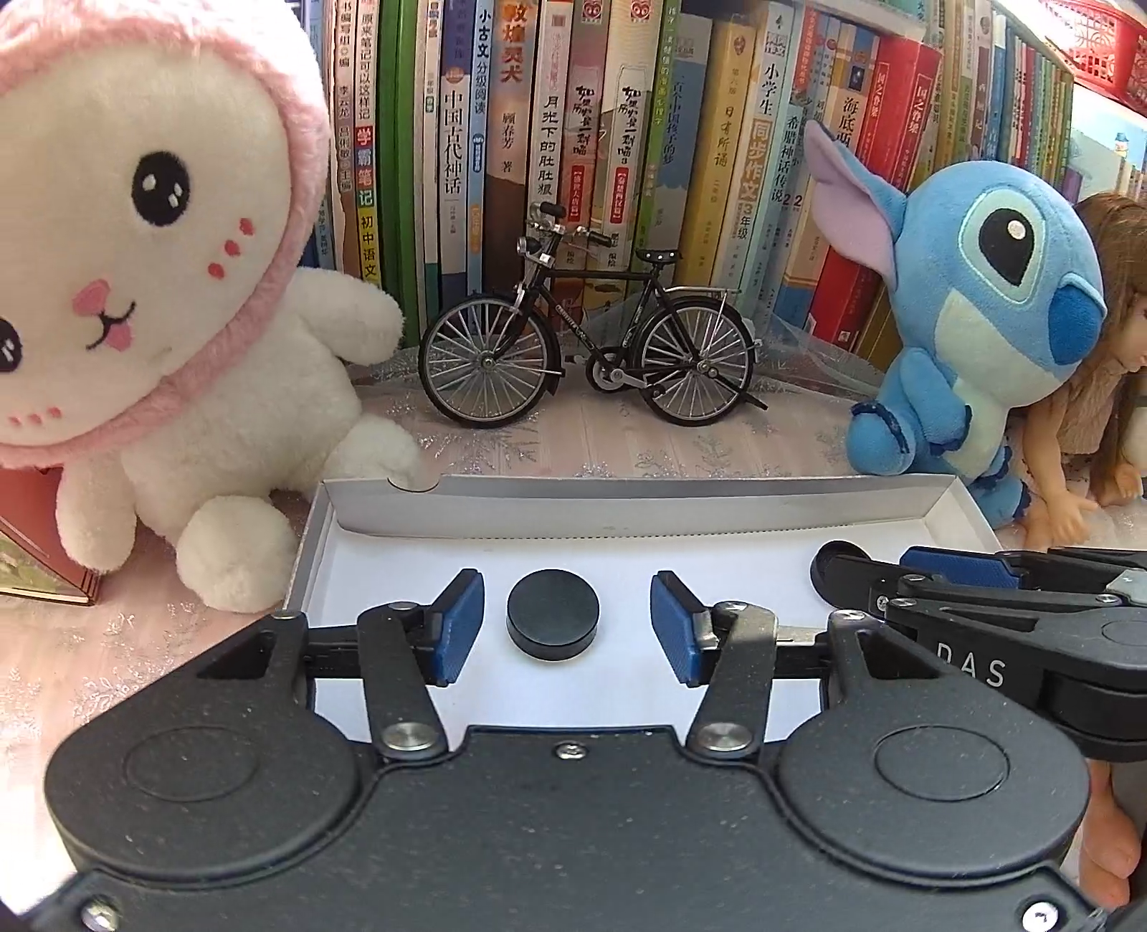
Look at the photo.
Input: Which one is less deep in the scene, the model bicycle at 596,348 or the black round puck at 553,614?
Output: the black round puck
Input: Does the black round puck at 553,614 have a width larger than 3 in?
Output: no
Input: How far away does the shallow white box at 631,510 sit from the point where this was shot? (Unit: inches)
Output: ~8.3 in
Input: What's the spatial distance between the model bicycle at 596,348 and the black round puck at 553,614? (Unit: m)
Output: ~0.143 m
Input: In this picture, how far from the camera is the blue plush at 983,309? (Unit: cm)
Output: ~17.6 cm
